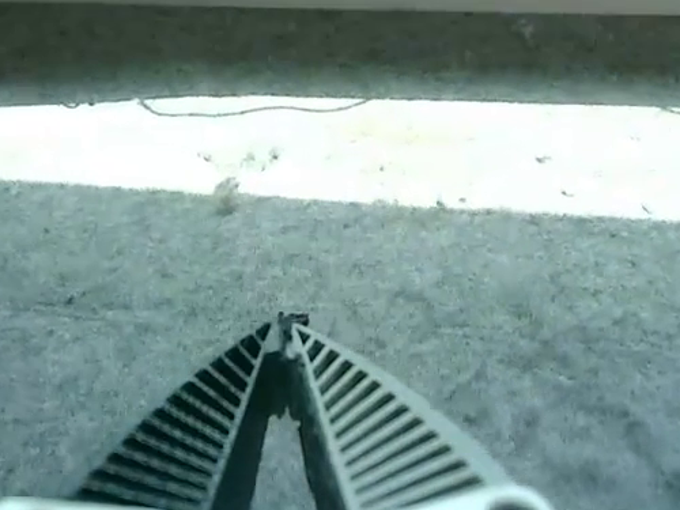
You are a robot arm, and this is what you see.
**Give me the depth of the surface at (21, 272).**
The camera is 308 mm from the surface at (21, 272).

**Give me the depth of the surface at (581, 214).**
The camera is 341 mm from the surface at (581, 214).

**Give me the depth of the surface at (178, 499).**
The camera is 84 mm from the surface at (178, 499).

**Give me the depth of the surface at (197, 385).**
The camera is 106 mm from the surface at (197, 385).

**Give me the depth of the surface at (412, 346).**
The camera is 286 mm from the surface at (412, 346).

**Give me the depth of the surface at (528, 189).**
The camera is 353 mm from the surface at (528, 189).

